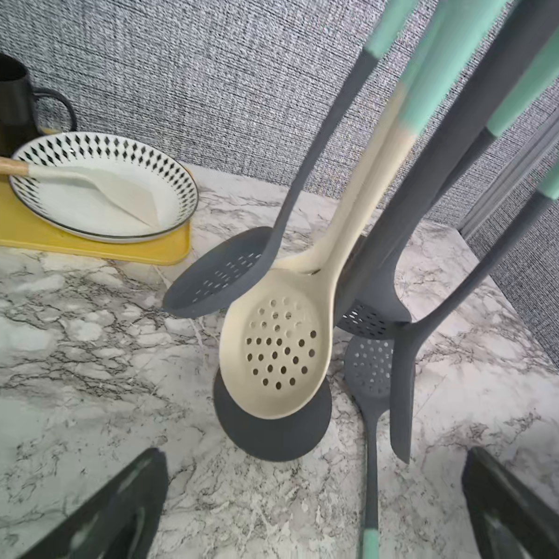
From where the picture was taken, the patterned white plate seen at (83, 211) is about 37 centimeters away.
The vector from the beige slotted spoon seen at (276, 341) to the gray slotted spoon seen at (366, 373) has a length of 21 centimeters.
